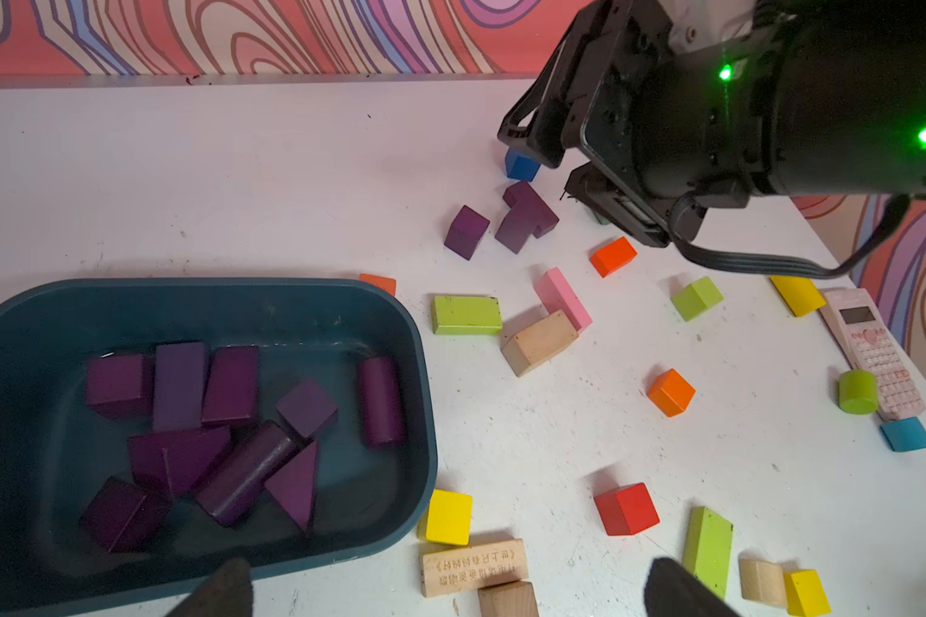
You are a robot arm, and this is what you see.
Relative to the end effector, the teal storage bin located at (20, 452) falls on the left.
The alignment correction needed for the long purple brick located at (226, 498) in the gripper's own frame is 13.1 cm to the left and 9.2 cm down.
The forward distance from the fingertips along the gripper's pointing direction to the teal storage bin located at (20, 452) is 12.2 cm.
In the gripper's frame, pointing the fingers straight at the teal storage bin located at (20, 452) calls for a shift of 24.6 cm to the left and 6.5 cm down.
